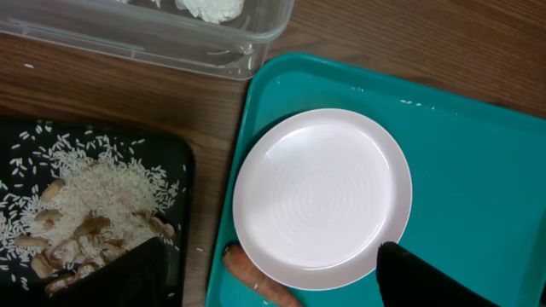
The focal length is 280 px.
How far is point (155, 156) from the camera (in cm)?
26.0
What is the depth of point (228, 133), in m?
0.274
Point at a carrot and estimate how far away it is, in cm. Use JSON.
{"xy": [241, 268], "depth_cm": 26.6}
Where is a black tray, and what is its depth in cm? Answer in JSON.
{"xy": [165, 152], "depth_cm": 26.1}
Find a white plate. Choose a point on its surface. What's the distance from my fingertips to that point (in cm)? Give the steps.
Where the fingertips would meet: at (271, 252), depth ≈ 9.5 cm
White plate: at (322, 193), depth ≈ 29.2 cm
Ahead = object depth - fingertip depth = 29.2 - 9.5 = 19.7 cm
Right of the fingertips ≈ 5.2 cm
Down from the fingertips ≈ 0.7 cm
Total distance = sqrt(ahead^2 + right^2 + down^2) = sqrt(19.7^2 + 5.2^2 + 0.7^2) = 20.4 cm
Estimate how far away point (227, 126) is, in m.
0.273
